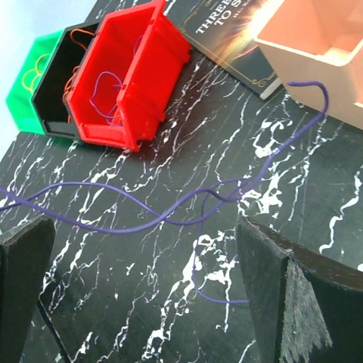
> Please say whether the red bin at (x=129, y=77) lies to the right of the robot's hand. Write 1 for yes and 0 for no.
0
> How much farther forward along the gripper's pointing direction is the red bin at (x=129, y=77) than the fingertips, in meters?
Around 0.254 m
